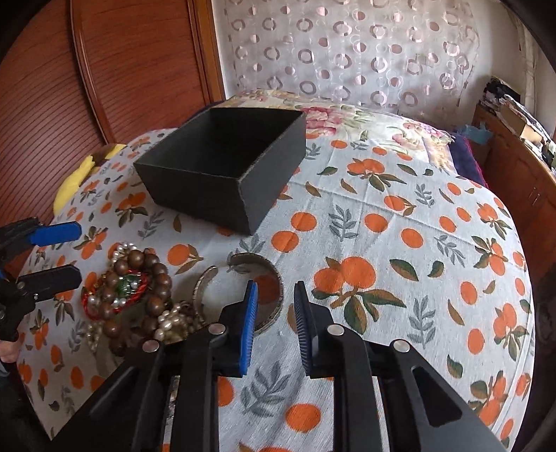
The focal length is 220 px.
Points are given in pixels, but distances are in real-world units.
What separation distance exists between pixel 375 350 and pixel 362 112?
4.107 ft

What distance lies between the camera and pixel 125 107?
0.668 meters

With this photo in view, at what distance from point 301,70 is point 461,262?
207.5 cm

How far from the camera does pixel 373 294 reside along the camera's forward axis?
13.2 cm

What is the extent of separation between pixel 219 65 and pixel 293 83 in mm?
814

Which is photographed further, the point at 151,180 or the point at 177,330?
the point at 151,180

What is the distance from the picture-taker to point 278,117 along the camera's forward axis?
20.9cm

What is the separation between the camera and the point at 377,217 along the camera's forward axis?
175 mm

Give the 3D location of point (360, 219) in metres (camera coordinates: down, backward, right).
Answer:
(-0.006, -0.175, 0.070)

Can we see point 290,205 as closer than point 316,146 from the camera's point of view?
Yes

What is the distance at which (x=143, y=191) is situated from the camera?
0.230m

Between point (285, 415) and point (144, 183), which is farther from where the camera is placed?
point (144, 183)

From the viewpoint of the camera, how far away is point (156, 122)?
86.7 centimetres

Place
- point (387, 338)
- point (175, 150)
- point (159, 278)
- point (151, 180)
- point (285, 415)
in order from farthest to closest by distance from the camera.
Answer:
point (175, 150) → point (151, 180) → point (159, 278) → point (387, 338) → point (285, 415)

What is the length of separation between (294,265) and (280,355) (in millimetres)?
64

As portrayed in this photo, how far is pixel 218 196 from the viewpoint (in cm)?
14.6

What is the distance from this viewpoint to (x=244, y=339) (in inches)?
2.91

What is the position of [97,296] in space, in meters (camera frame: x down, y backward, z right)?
(0.055, -0.122, -0.146)

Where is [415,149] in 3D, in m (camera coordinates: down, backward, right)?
(-0.341, -0.772, 0.601)

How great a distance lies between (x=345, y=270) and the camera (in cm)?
14.6

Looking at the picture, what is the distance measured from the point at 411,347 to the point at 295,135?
0.600 feet

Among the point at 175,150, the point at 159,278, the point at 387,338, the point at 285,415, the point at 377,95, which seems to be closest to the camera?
the point at 285,415

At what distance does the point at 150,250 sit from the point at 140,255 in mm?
23
